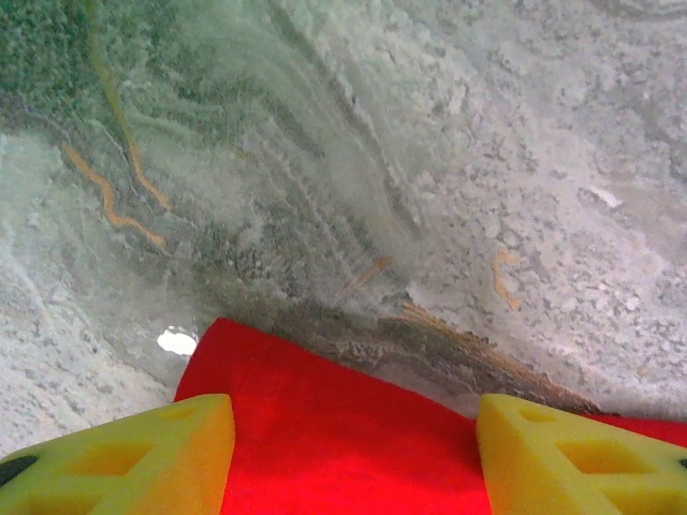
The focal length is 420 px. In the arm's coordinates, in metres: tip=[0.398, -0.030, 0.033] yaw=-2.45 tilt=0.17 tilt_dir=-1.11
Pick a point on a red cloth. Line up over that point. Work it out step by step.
Red cloth: at (335, 440)
Going straight down, the gripper lands at: (354, 416)
Error right in the picture ~ -0.004 m
Error up in the picture ~ -0.003 m
Picture right, in the arm's axes = (cos(yaw), sin(yaw)) = (cos(-2.45), sin(-2.45)) = (-0.770, -0.638)
Picture up, in the arm's axes = (-sin(yaw), cos(yaw)) = (0.638, -0.770)
Move = error right * picture right + error up * picture up = -0.004 * (-0.770, -0.638) + (-0.003) * (0.638, -0.770) = (0.001, 0.005) m
Goal = tip + move = (0.398, -0.030) + (0.001, 0.005) = (0.399, -0.025) m
Distance to move = sqrt(0.001**2 + 0.005**2) = 0.005 m
Already lined up (within 0.02 m)? 0.005 < 0.02, so yes
